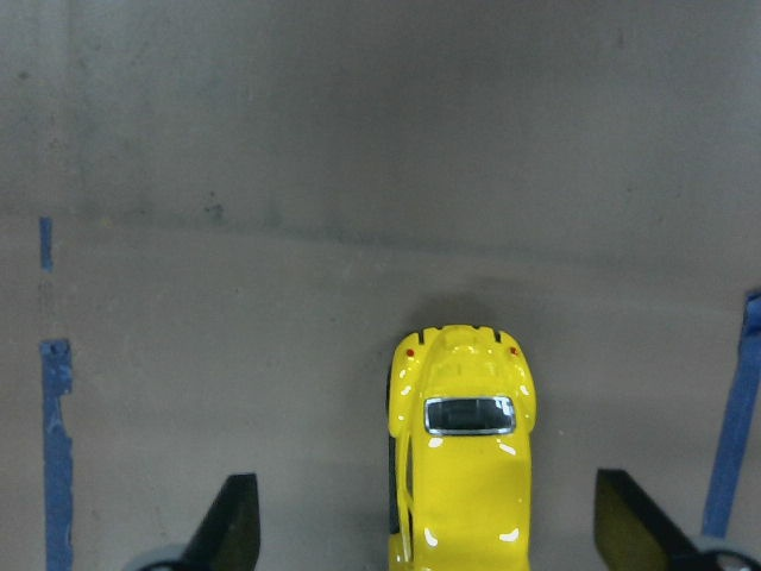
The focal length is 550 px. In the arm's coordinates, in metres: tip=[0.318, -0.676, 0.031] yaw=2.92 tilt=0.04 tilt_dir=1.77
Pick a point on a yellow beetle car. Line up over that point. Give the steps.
Yellow beetle car: at (463, 476)
Going straight down, the gripper lands at: (424, 488)
Gap right in the picture ≈ 0.010 m
Gap up in the picture ≈ 0.006 m
Picture right, in the arm's axes = (cos(yaw), sin(yaw)) = (cos(2.92), sin(2.92)) = (-0.976, 0.220)
Picture up, in the arm's axes = (-sin(yaw), cos(yaw)) = (-0.220, -0.976)
Move = gap right × picture right + gap up × picture up = 0.010 × (-0.976, 0.220) + 0.006 × (-0.220, -0.976) = (-0.011, -0.004) m
Goal = tip + move = (0.318, -0.676) + (-0.011, -0.004) = (0.307, -0.680) m
Length of the move = √((-0.011)² + (-0.004)²) = 0.012 m
Lined up to begin with (within 0.02 m)? 0.012 < 0.02, so yes
